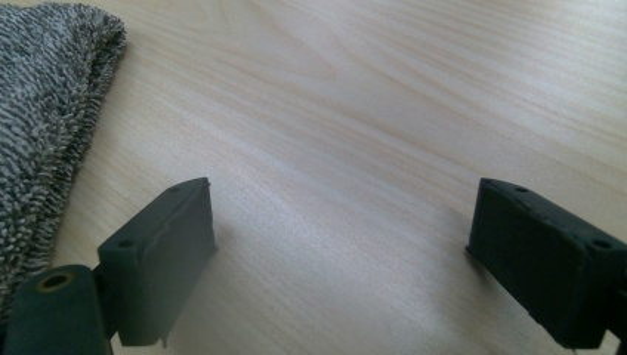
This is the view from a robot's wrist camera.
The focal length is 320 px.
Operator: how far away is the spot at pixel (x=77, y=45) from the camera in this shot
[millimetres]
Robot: 116
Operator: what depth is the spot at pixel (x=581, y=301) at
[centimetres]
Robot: 6.1
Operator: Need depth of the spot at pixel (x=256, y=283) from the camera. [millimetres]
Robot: 97
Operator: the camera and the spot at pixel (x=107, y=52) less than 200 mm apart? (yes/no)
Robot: Yes.
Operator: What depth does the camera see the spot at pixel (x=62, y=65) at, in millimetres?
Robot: 111
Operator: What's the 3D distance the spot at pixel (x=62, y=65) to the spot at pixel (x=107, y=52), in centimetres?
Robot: 2.7
